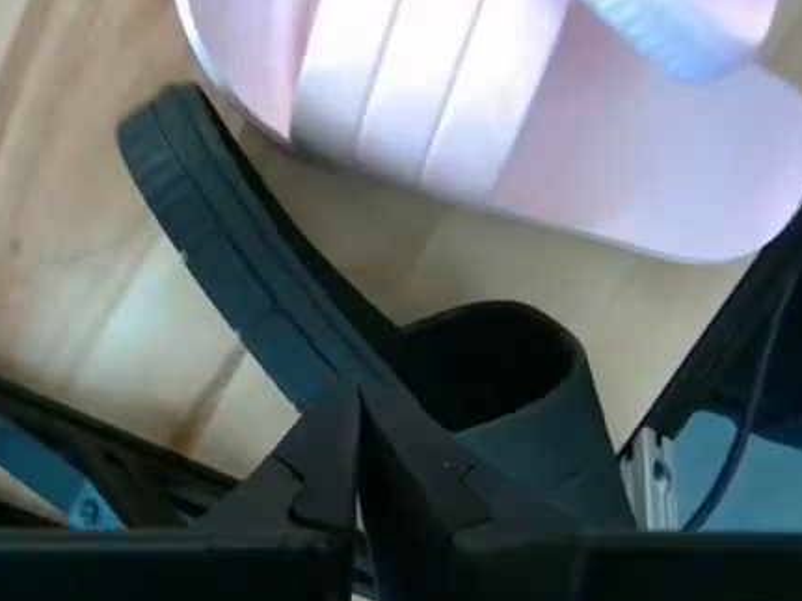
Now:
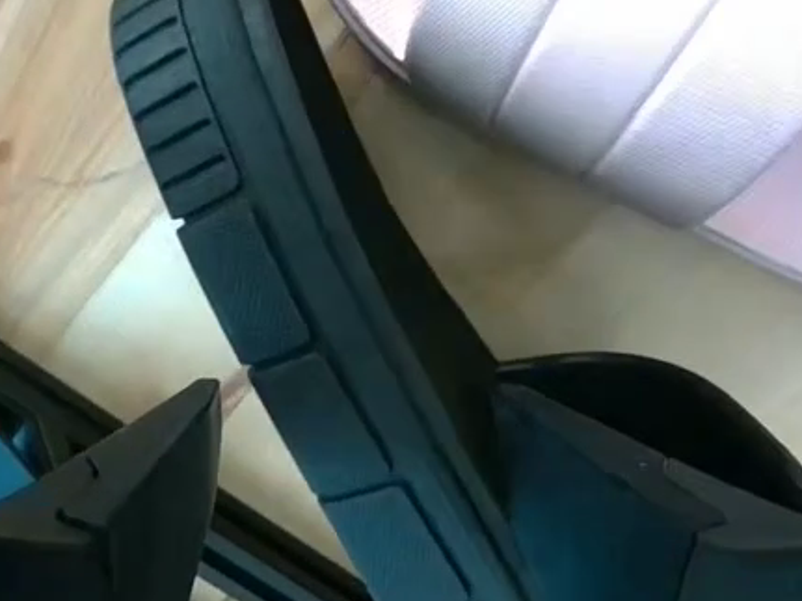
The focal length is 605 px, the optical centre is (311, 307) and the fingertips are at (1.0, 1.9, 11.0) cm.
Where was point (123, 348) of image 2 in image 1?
[126, 373]
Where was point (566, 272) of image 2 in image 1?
[431, 257]
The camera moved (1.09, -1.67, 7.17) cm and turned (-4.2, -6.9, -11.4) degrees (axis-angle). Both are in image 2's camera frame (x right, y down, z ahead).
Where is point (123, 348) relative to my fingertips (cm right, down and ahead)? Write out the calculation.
Same point in image 1: (126, 373)
Lens distortion: small
Without the rotation = (126, 373) rotated by (4.2, 6.9, 11.4) degrees = (199, 298)
Disparity in x = 199 - 123 = 76 px
Pixels from centre = 199 - 311 = -112 px
Depth = (focal length * move right - pixels from centre * move ahead) / disparity = (605 * 1.09 - (-112) * 7.17) / 76 = (659.45 - (-803.04)) / 76 = 1462.49 / 76 = 19.2 cm
Right of the camera = (x - centre x) * depth / focal length = (123 - 311) * 19.2 / 605 = -6.0 cm
Down from the camera = (y - centre y) * depth / focal length = (348 - 307) * 19.2 / 605 = 1.3 cm
From the fingertips = (right, down, depth) - fingertips = (-6.0, 1.3, 19.2) - (1.0, 1.9, 11.0) = (-7.0, -0.6, 8.2) cm
If I closed now, would that point be between the fingertips? no
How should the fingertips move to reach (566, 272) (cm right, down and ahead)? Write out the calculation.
Same point in image 1: (431, 257)
Lens distortion: small
Without the rotation = (431, 257) rotated by (4.2, 6.9, 11.4) degrees = (522, 243)
Disparity in x = 522 - 566 = -44 px
Pixels from centre = 522 - 311 = 211 px
Depth = (focal length * move right - pixels from centre * move ahead) / disparity = (605 * 1.09 - 211 * 7.17) / (-44) = (659.45 - 1512.87) / (-44) = -853.42 / (-44) = 19.4 cm
Right of the camera = (x - centre x) * depth / focal length = (566 - 311) * 19.4 / 605 = 8.2 cm
Down from the camera = (y - centre y) * depth / focal length = (272 - 307) * 19.4 / 605 = -1.1 cm
From the fingertips = (right, down, depth) - fingertips = (8.2, -1.1, 19.4) - (1.0, 1.9, 11.0) = (7.2, -3.0, 8.4) cm
If I closed now, would that point be between the fingertips? no
